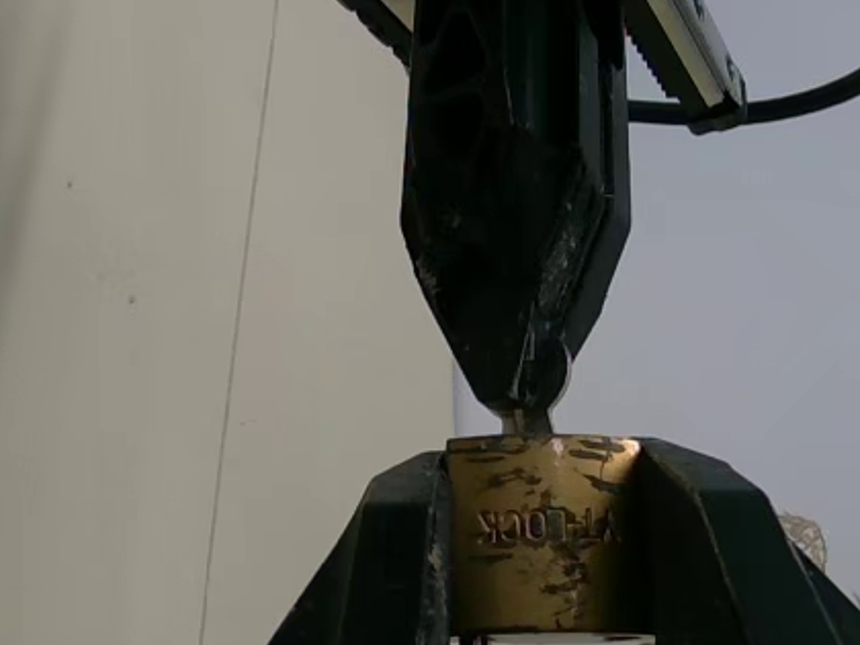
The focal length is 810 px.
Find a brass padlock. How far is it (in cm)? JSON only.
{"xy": [545, 564], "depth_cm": 9.1}
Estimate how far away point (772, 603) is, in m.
0.066
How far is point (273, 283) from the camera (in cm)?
40.3
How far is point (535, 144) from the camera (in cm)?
10.0
